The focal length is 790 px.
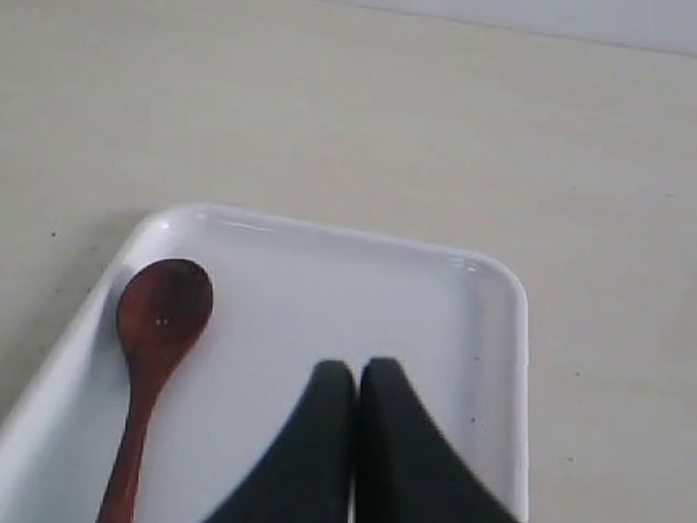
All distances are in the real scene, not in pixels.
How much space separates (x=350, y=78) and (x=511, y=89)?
119 millimetres

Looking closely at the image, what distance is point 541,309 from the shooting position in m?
0.40

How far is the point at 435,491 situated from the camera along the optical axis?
0.08 metres

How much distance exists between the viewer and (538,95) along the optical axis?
0.57 meters

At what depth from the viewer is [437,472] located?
86 millimetres

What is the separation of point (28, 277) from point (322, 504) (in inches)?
13.57

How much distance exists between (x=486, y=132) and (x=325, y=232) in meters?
0.16

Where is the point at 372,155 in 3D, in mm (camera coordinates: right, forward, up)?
(15, 493, 67)

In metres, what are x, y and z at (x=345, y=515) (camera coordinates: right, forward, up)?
(0.000, 0.079, -0.024)

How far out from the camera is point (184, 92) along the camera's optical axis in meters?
0.54

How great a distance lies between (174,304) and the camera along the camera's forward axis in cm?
36.3

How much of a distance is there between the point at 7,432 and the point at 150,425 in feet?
0.17

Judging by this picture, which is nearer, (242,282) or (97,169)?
(242,282)

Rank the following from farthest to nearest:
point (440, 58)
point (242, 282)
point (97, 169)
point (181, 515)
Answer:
point (440, 58) > point (97, 169) > point (242, 282) > point (181, 515)

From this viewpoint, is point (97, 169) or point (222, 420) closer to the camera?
point (222, 420)

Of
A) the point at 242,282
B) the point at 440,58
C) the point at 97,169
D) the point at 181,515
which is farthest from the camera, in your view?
the point at 440,58

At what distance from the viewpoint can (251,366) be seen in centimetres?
35.4

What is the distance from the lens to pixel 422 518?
0.08 meters

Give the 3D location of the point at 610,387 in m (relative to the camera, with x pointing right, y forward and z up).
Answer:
(0.118, 0.360, -0.056)

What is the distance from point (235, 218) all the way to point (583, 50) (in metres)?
0.36

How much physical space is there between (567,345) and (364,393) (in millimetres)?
292

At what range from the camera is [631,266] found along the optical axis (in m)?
0.43

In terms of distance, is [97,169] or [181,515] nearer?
[181,515]
